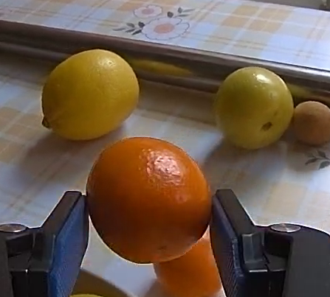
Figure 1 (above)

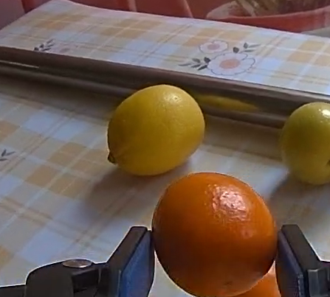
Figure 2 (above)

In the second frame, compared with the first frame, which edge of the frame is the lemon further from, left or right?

Left.

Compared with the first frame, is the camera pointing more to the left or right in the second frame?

Left.

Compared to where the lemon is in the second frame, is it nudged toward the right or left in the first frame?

Left.

